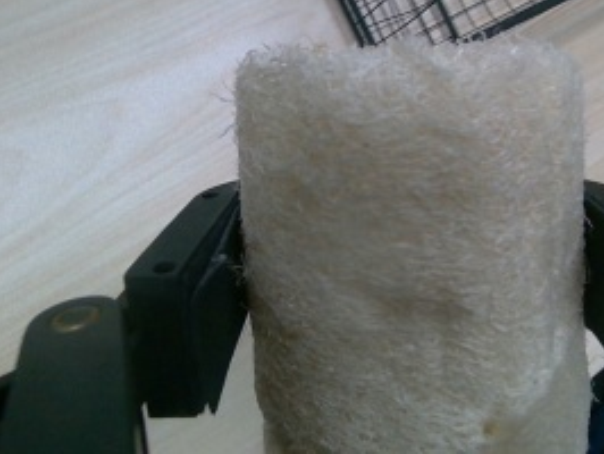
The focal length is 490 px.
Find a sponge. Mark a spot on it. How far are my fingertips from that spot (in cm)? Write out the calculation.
Where the fingertips would meet: pixel (408, 210), depth ≈ 11.2 cm
Sponge: pixel (412, 141), depth ≈ 6.8 cm
Ahead = object depth − fingertip depth = 6.8 − 11.2 = -4.4 cm
Right of the fingertips ≈ -0.4 cm
Down from the fingertips ≈ -1.2 cm
Distance = √(ahead² + right² + down²) = √((-4.4)² + (-0.4)² + (-1.2)²) = 4.6 cm
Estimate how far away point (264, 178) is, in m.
0.076
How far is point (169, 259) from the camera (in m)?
0.070
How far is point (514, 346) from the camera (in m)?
0.073
